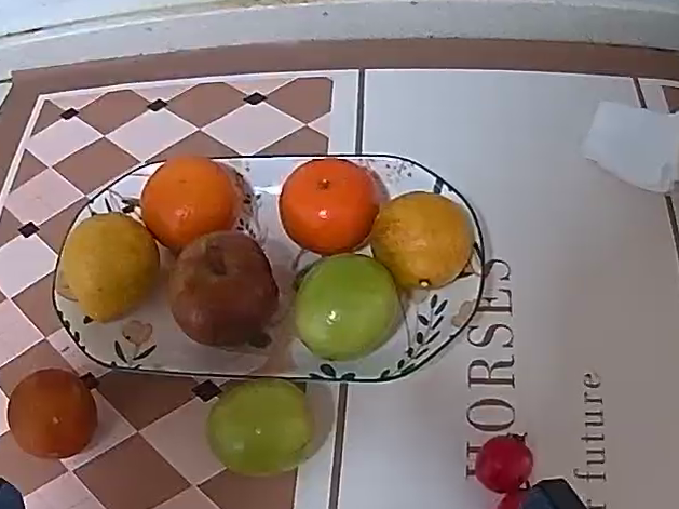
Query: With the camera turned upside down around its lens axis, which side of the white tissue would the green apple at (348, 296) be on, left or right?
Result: Right
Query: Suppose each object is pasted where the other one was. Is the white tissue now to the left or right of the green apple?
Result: Left
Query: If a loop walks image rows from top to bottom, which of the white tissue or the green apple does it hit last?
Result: The green apple
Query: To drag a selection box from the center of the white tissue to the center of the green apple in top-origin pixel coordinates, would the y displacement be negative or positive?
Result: Positive
